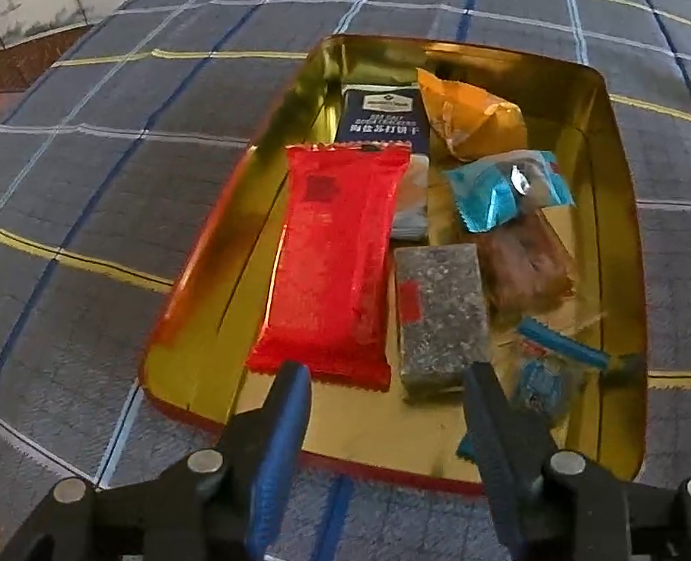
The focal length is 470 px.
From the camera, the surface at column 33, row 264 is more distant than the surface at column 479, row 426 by 159 mm.
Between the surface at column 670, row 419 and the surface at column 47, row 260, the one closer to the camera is the surface at column 670, row 419.
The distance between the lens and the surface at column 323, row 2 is 401 mm.
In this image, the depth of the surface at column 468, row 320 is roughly 178 mm.
